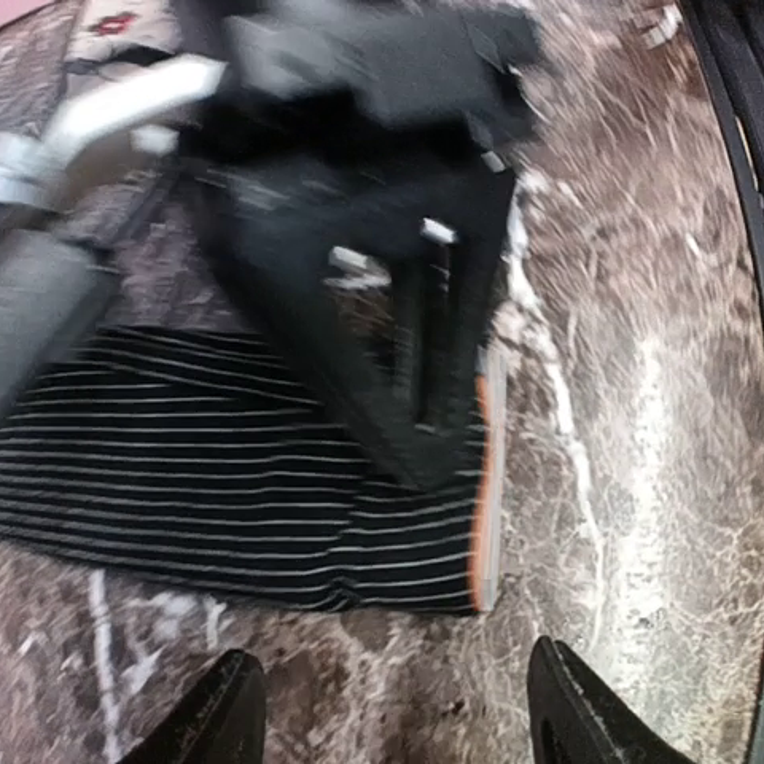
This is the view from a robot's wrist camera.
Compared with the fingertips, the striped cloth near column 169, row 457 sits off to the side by 7.6 cm to the left.
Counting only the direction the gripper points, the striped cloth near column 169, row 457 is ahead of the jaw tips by 8.6 cm.
